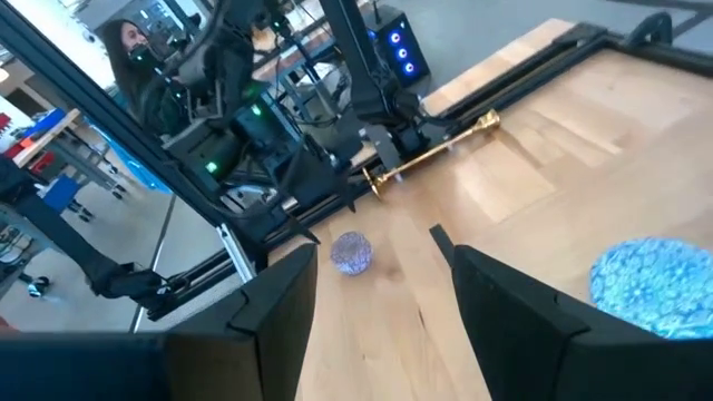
> Estimate the real-world distance between point (531, 191) and point (536, 316). Report lengths in cm. Roughly is fine.
approximately 48 centimeters
> Estimate the real-world distance between point (309, 261) and point (213, 271). Report lengths in cm. Roughly is fine.
approximately 72 centimeters
> Estimate the real-world distance between point (423, 78) and point (145, 217). Report lengths in cm. Roughly is fine.
approximately 303 centimeters
> Which object lies further away from the lens, point (309, 261) or point (145, 217)?
point (145, 217)
> Is point (74, 304) nearer to the point the photo was taken from than point (536, 316)?
no
> How much distance separates the camera from point (531, 191)? Report lengths in cm. Roughly is fine.
approximately 50 centimeters
